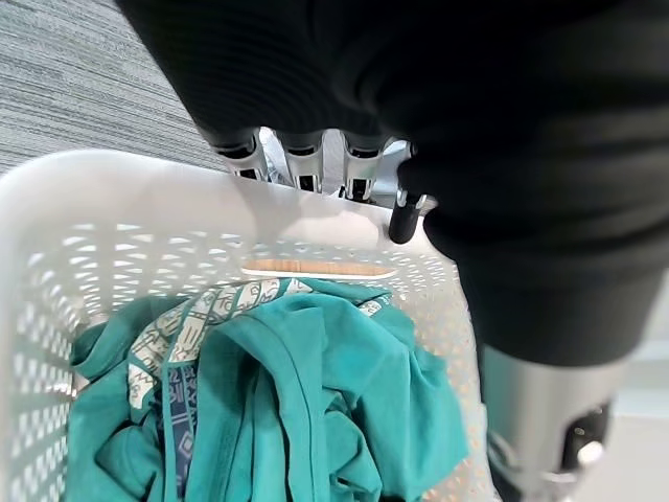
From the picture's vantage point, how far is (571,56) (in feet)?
0.118

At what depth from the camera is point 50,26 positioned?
52.9 centimetres

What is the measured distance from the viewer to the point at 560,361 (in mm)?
54

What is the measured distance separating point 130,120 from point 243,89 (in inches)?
26.38

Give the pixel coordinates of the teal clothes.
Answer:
(283, 403)

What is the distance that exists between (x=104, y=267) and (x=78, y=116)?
594 millimetres

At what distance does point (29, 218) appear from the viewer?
2.91 inches

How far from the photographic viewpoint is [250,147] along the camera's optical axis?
110 millimetres

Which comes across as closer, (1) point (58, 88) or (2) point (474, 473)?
(2) point (474, 473)

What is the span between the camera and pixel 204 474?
0.147 metres

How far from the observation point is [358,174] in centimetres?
13.6

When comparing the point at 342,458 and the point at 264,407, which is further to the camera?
the point at 342,458

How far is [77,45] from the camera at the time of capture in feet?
1.812

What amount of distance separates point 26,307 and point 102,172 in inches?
1.86

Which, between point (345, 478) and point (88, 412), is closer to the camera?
point (88, 412)

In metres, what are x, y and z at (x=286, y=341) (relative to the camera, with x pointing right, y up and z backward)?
(-0.026, -0.034, -0.160)

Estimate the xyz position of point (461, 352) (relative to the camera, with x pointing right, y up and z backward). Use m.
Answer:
(0.089, -0.060, -0.239)
